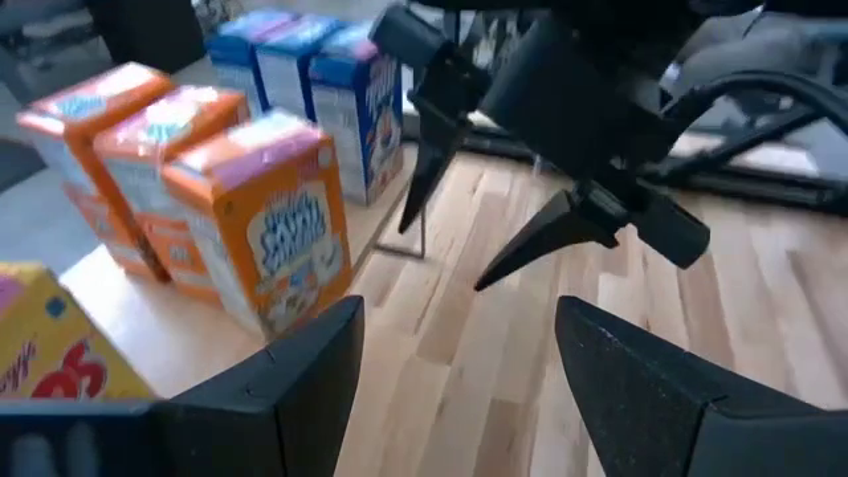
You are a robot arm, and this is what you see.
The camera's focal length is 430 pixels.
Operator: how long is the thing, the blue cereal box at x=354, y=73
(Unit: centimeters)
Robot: 13.5 cm
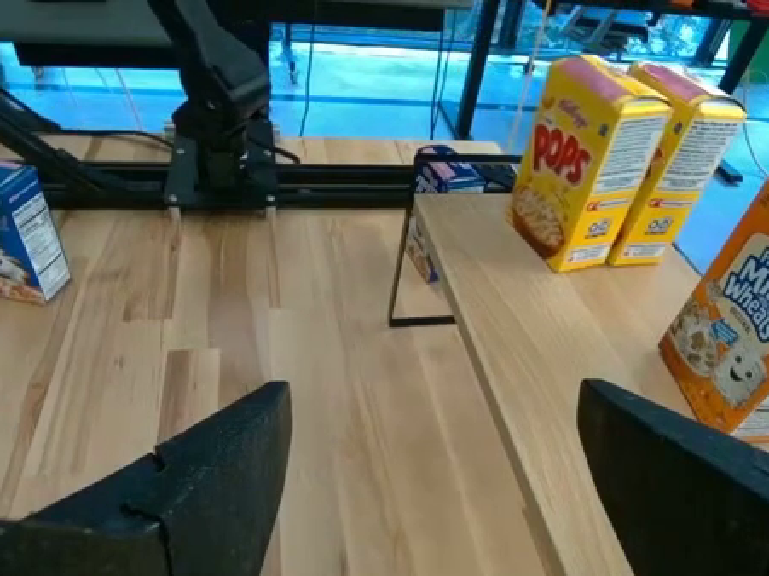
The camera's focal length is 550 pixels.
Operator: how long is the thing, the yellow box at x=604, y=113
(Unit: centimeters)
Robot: 12.7 cm
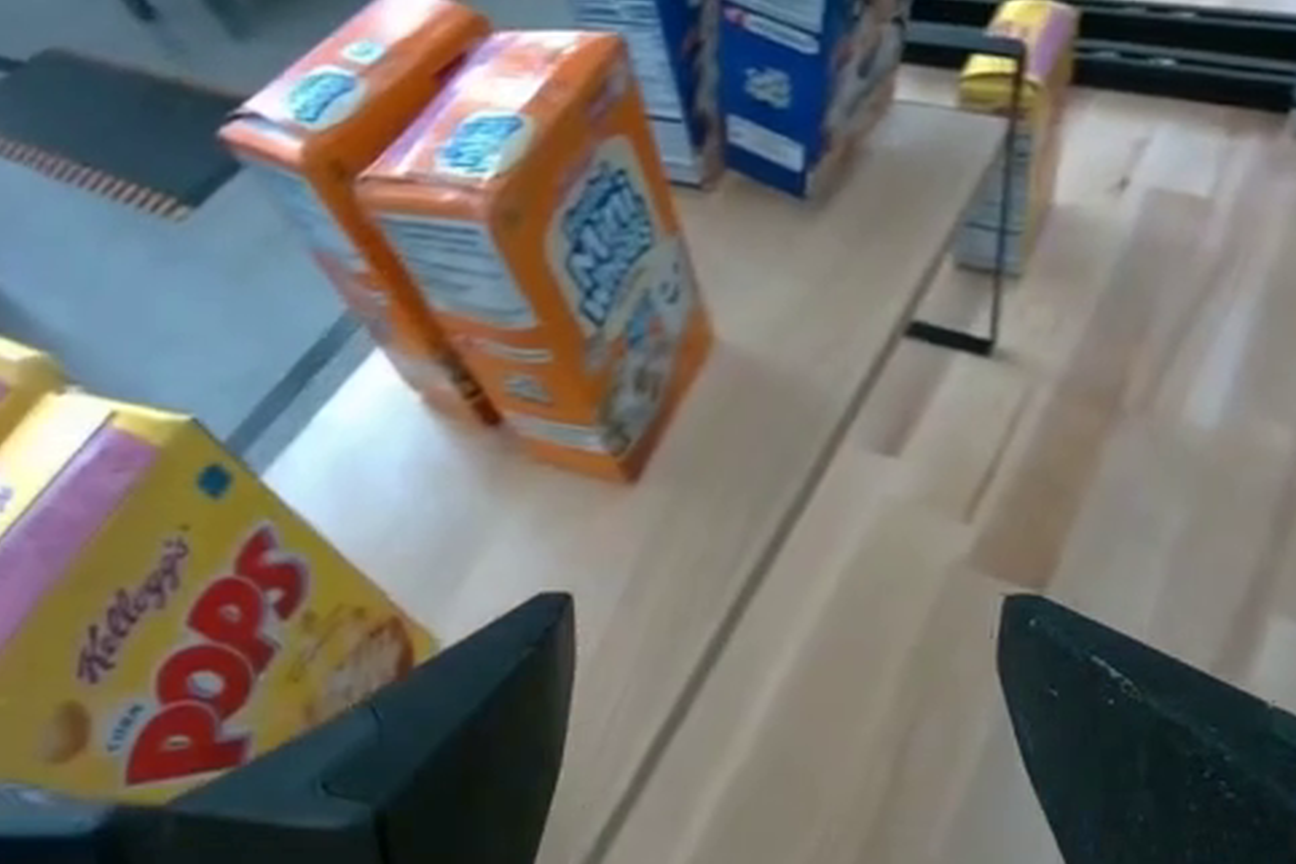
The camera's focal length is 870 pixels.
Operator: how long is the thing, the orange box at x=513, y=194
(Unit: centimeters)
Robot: 12.1 cm
